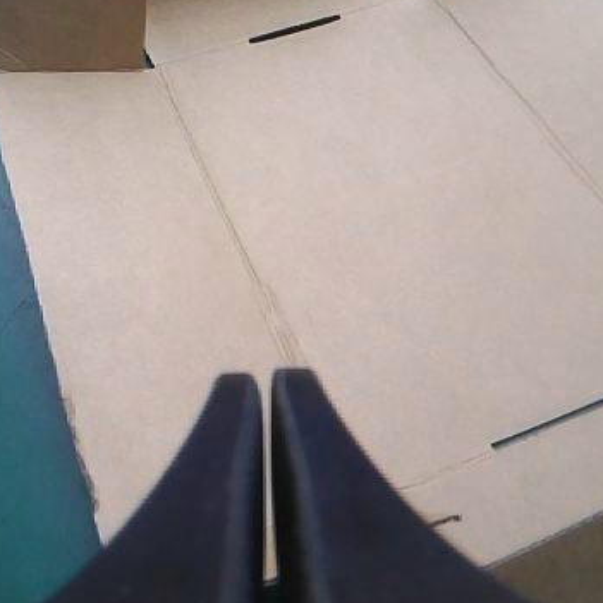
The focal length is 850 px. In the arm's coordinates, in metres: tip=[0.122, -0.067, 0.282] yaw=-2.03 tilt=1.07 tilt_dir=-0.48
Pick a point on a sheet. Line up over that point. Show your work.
Sheet: pixel (435, 220)
Spot straight below the gripper: below the image
Gap right in the image ≈ 0.092 m
Gap up in the image ≈ 0.209 m
Image right, in the arm's axes = (cos(yaw), sin(yaw)) = (cos(-2.03), sin(-2.03)) = (-0.443, -0.896)
Image up, in the arm's axes = (-sin(yaw), cos(yaw)) = (0.896, -0.443)
Move = gap right * image right + gap up * image up = 0.092 * (-0.443, -0.896) + 0.209 * (0.896, -0.443) = (0.147, -0.175) m
New position = tip + move = (0.122, -0.067) + (0.147, -0.175) = (0.269, -0.242) m
Length of the move = sqrt(0.147^2 + (-0.175)^2) = 0.229 m
Lined up before moving (within 0.02 m)? 0.229 >= 0.02, so no
